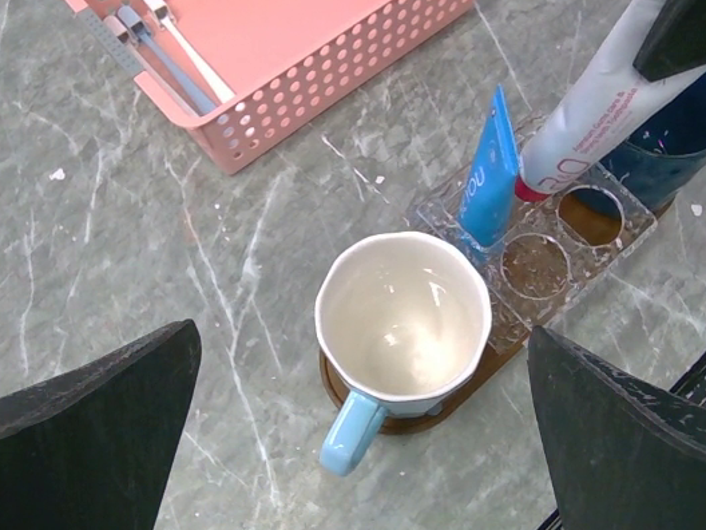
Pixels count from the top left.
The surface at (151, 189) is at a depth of 466 mm.
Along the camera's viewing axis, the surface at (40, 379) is 414 mm out.
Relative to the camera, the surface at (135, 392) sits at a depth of 115 mm.
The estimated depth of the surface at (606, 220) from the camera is 315 mm.
